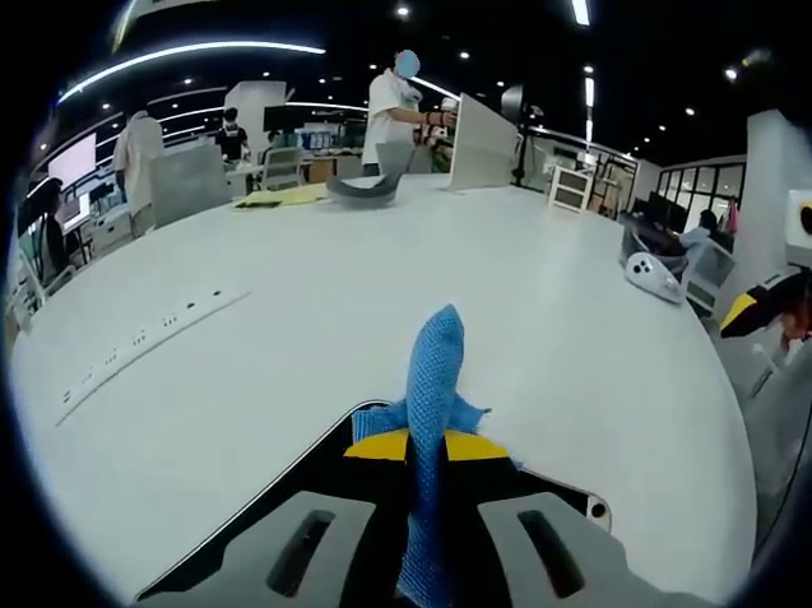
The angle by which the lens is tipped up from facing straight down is 57°.
